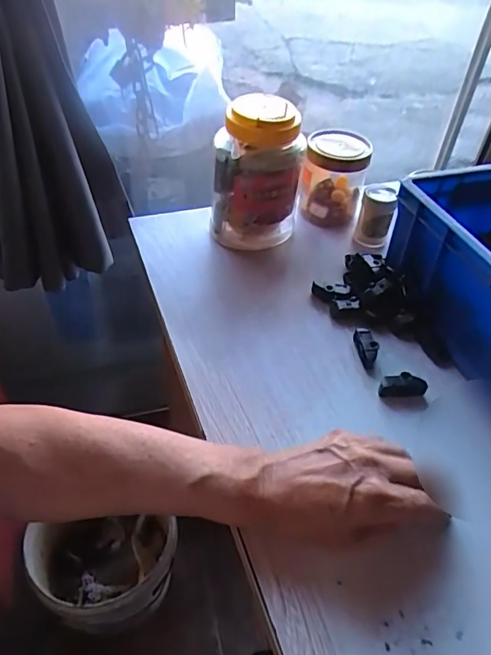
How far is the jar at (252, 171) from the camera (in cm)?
61.3
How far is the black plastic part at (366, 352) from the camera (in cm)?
52.2
